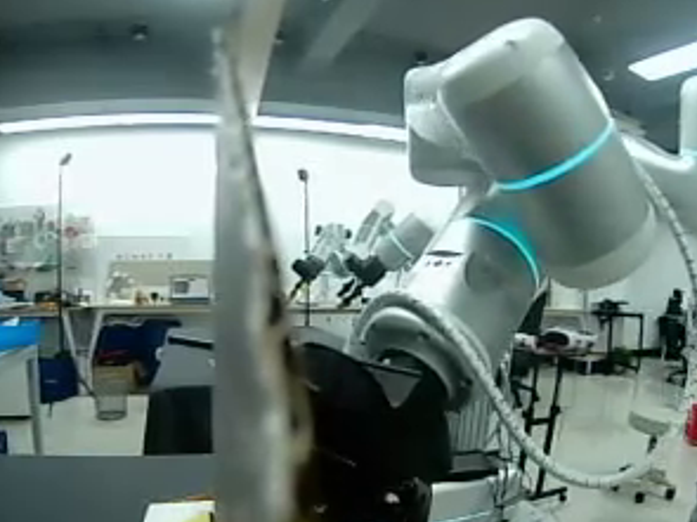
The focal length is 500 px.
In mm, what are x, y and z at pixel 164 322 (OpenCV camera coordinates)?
(-1539, 503, 3947)

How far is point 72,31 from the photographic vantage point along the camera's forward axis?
140.09 inches

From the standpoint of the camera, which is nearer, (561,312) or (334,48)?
(334,48)

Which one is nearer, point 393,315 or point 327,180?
point 393,315

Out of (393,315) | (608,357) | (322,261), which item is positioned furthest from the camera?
(608,357)

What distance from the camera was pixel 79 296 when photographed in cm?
388.3

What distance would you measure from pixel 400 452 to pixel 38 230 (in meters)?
4.660

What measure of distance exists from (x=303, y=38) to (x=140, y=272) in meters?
2.579

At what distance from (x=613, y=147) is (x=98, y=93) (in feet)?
14.683

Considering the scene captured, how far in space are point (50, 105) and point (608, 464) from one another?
4.980m

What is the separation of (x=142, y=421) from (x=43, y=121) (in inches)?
113.58

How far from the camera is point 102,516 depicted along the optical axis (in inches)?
16.94

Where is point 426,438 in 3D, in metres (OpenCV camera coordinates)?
(0.056, 0.115, 0.317)

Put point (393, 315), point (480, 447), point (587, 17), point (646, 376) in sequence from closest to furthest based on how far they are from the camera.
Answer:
1. point (393, 315)
2. point (480, 447)
3. point (587, 17)
4. point (646, 376)

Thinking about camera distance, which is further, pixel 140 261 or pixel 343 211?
pixel 343 211

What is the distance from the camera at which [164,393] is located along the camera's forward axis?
103.1 centimetres

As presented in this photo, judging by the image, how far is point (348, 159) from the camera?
510.3 cm

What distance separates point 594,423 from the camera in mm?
3254

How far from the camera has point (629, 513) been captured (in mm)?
1847

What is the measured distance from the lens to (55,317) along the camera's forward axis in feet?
12.060

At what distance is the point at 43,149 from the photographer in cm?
403.8

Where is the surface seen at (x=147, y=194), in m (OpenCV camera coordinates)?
(-1.830, -0.660, 4.350)

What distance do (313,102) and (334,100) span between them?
215mm
